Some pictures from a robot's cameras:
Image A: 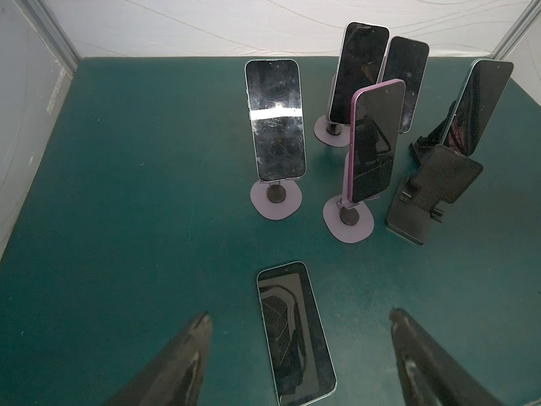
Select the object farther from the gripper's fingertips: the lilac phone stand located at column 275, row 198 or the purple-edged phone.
the lilac phone stand
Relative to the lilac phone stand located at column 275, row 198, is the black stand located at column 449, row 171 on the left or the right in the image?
right
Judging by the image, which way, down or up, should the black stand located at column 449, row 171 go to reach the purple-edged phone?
up
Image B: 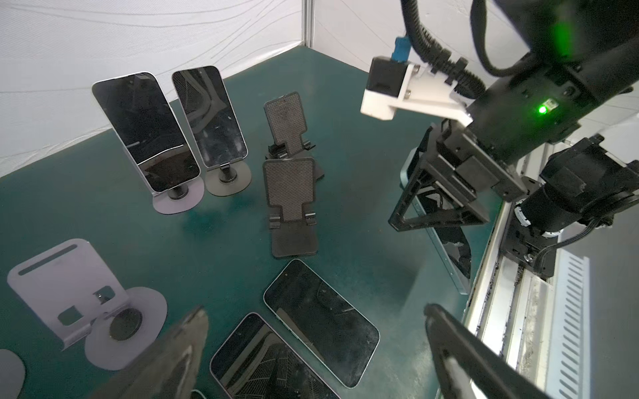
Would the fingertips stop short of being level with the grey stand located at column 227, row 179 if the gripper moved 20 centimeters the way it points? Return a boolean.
true
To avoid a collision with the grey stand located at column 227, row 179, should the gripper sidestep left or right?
right
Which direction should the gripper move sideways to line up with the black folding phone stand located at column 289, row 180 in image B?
left
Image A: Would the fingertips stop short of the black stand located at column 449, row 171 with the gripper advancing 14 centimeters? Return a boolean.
true
